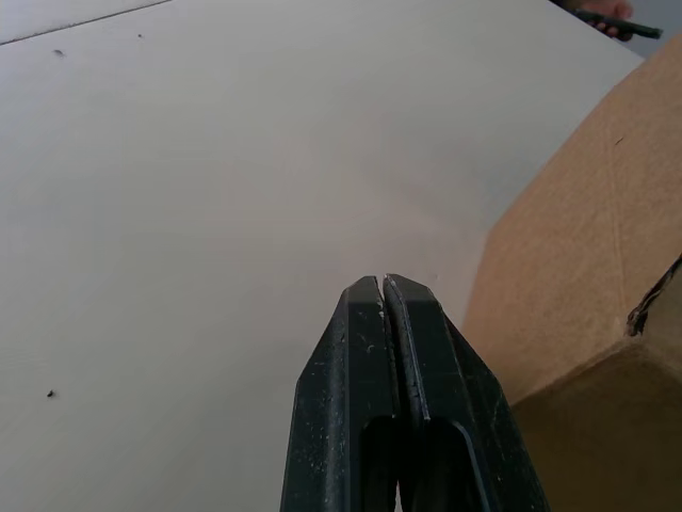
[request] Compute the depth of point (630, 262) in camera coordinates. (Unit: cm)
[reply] 7.1 cm or so.
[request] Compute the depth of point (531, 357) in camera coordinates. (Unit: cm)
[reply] 8.0 cm or so.
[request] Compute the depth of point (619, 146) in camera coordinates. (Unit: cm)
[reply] 10.8 cm or so.
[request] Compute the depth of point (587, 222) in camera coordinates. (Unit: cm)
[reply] 9.5 cm or so.
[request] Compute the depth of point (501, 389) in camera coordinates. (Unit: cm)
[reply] 6.2 cm or so.
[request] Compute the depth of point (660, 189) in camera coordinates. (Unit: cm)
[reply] 8.0 cm or so.
